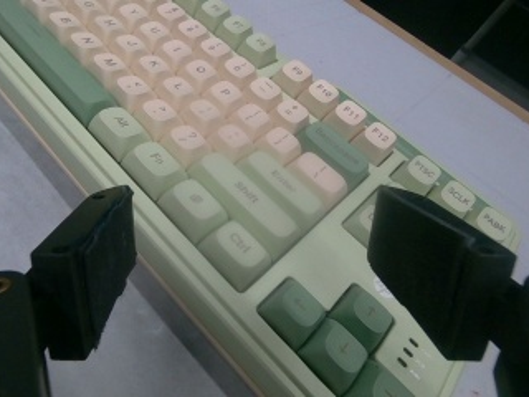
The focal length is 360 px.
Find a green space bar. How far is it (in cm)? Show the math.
Pixel: (75, 86)
Endpoints: (30, 65), (56, 40)
Span in pixels = √((56 − 30)² + (65 − 40)²) = 36 px
Physical span ≈ 1.7 cm
Depth = focal length × physical span / span in pixels = 360 × 1.7 / 36 = 17.0 cm
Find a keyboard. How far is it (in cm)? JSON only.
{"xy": [159, 96], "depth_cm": 17.0}
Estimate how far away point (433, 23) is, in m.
1.420
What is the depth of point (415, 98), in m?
0.306
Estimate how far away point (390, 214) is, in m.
0.087
